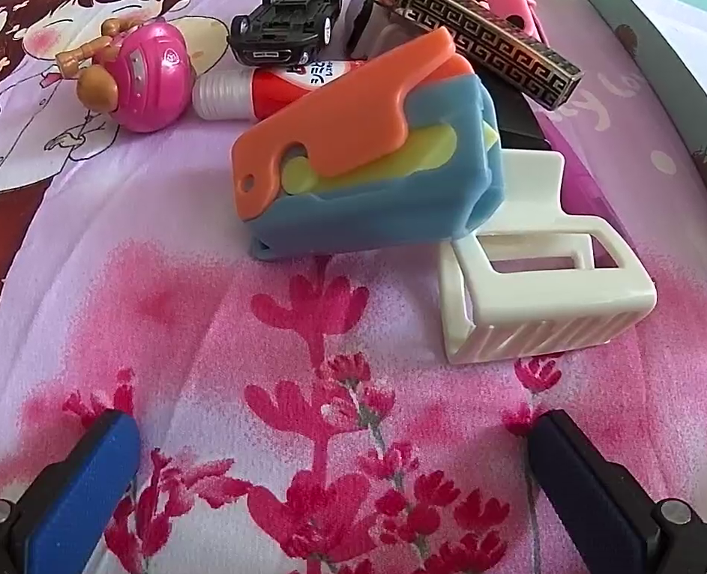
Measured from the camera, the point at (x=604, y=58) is 195 mm away.
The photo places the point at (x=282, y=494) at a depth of 97 mm.
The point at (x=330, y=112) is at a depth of 108 mm.
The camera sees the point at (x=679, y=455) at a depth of 102 mm.
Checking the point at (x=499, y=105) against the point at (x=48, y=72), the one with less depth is the point at (x=499, y=105).
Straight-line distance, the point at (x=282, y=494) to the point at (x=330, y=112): 92 mm.
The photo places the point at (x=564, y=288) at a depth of 96 mm.
